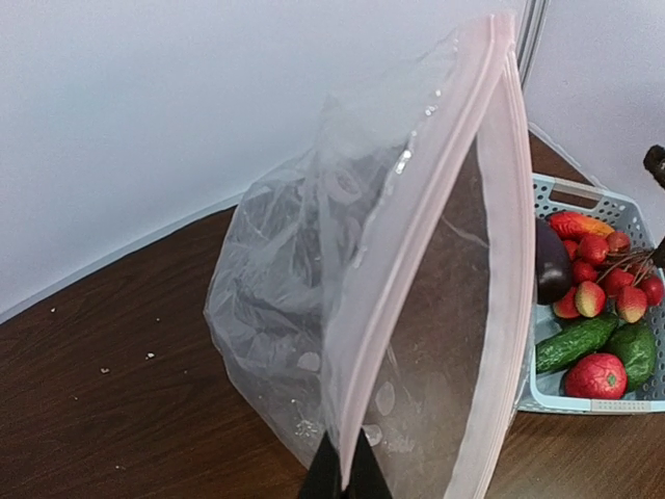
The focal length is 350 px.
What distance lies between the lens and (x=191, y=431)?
31.7 cm

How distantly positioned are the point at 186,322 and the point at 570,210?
1.730 ft

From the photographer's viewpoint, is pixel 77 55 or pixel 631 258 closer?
pixel 77 55

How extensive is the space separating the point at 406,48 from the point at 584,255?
388 millimetres

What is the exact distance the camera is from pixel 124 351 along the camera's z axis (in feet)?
1.21

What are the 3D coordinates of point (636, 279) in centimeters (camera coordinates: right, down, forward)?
(33.6, 2.2, 30.1)

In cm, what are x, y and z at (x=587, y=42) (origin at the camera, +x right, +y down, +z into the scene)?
(43.3, -38.2, 42.6)

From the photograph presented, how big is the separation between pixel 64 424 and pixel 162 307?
8.25 inches

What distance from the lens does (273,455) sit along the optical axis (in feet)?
1.00

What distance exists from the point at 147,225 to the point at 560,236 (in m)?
0.59

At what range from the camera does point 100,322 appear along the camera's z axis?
0.39 metres

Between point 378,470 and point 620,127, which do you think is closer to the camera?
point 378,470

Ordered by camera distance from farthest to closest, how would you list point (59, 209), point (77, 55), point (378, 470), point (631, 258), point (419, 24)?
point (419, 24) > point (59, 209) > point (631, 258) > point (77, 55) > point (378, 470)

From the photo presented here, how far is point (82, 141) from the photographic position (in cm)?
33.6

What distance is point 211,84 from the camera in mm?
379

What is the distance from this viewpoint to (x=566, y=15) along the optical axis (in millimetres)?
433

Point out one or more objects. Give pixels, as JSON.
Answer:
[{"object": "single zip-top bag", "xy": [302, 291]}]

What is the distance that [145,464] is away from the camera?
11.51 inches
